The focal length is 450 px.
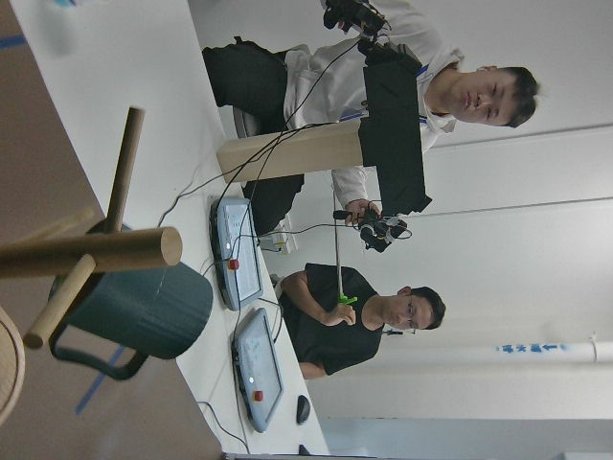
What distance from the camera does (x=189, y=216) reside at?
105.9 centimetres

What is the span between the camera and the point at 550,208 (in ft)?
8.359

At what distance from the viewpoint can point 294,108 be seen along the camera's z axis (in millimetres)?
1553

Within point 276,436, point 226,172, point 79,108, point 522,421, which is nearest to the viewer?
point 79,108

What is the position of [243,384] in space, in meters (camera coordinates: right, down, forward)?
(-0.170, 0.410, 1.201)

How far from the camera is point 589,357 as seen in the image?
2.556 meters

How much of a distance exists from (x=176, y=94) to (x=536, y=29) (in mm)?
1962

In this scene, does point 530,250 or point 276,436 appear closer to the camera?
point 276,436

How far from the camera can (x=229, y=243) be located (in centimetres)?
118.5

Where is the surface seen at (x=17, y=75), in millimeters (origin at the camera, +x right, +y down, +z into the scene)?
(-334, -182, 511)

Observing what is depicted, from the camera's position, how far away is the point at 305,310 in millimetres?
1851

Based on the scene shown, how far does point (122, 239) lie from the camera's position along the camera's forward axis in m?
0.275

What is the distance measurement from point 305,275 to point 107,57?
1302 mm

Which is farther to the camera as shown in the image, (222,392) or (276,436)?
(276,436)

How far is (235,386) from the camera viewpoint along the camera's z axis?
1191 millimetres

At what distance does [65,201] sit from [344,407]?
8.445 ft

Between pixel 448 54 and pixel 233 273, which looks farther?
pixel 448 54

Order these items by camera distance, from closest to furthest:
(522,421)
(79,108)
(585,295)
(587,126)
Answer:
1. (79,108)
2. (587,126)
3. (522,421)
4. (585,295)

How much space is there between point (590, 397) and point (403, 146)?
7.471 feet

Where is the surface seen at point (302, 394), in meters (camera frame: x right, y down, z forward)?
(-0.018, 0.616, 1.699)

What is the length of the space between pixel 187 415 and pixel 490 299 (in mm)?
2551

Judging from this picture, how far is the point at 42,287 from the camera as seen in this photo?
51.9cm

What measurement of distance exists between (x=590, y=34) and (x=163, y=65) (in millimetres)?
2132
